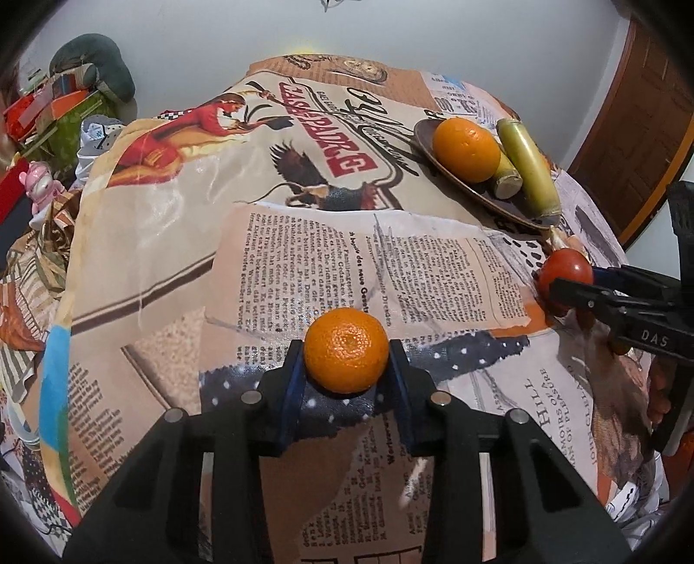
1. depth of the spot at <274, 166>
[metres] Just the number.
0.197
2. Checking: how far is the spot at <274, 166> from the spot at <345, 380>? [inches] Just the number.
6.9
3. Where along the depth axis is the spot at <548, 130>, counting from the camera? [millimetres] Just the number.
1304
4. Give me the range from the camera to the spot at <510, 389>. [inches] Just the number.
4.7
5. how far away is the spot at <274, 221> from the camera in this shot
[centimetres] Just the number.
16.6
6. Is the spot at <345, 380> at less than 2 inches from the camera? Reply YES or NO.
NO
